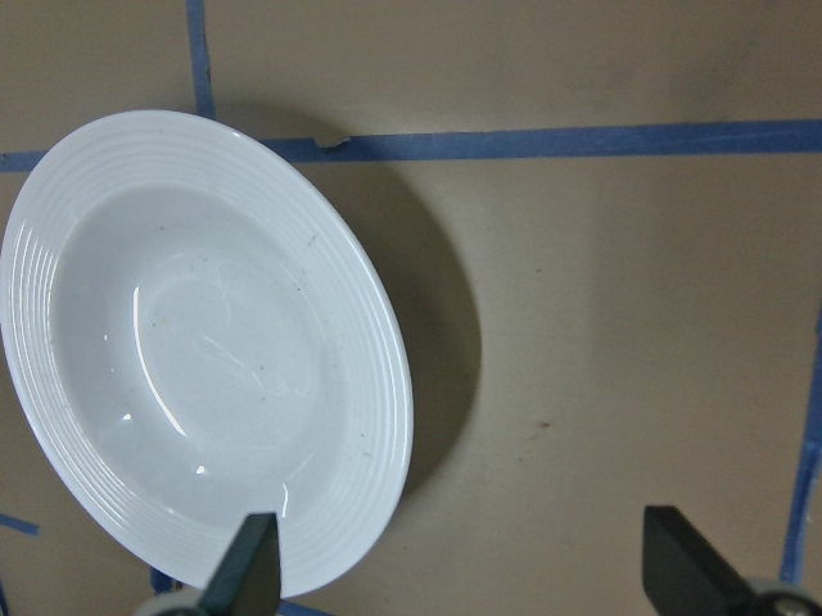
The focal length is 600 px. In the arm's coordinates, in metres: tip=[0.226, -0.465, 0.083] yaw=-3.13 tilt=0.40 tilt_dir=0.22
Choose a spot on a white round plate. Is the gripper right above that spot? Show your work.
White round plate: at (207, 353)
Going straight down, the gripper lands at: (526, 411)
Gap right in the picture ≈ -0.155 m
Gap up in the picture ≈ 0.013 m
Picture right, in the arm's axes = (cos(yaw), sin(yaw)) = (cos(-3.13), sin(-3.13)) = (-1.000, -0.012)
Picture up, in the arm's axes = (-sin(yaw), cos(yaw)) = (0.012, -1.000)
Move = gap right × picture right + gap up × picture up = -0.155 × (-1.000, -0.012) + 0.013 × (0.012, -1.000) = (0.155, -0.011) m
New position = tip + move = (0.226, -0.465) + (0.155, -0.011) = (0.381, -0.476) m
Length of the move = √(0.155² + (-0.011)²) = 0.155 m
Lined up (within 0.02 m)? 0.155 ≥ 0.02, so no
